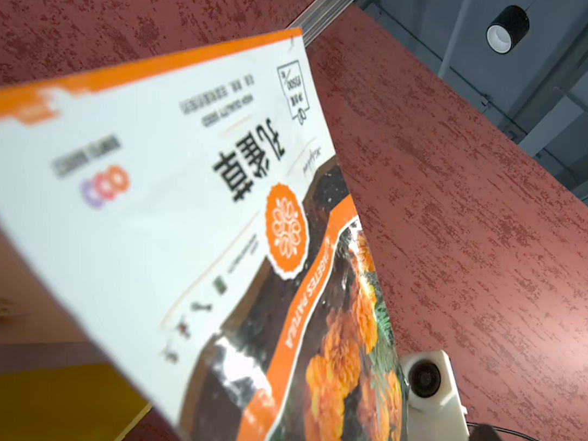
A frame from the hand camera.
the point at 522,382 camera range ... 55.6 cm
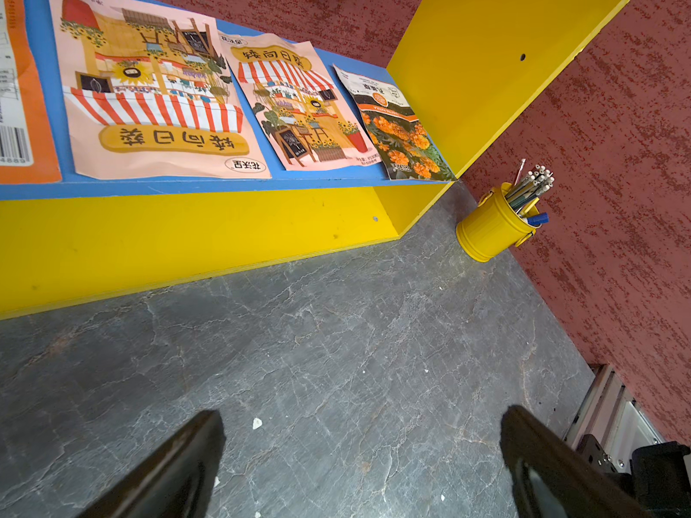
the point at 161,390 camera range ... 25.7 cm
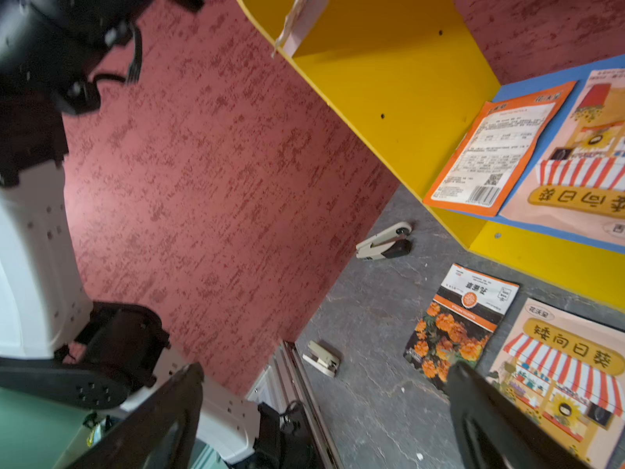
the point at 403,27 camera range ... 31.9 cm
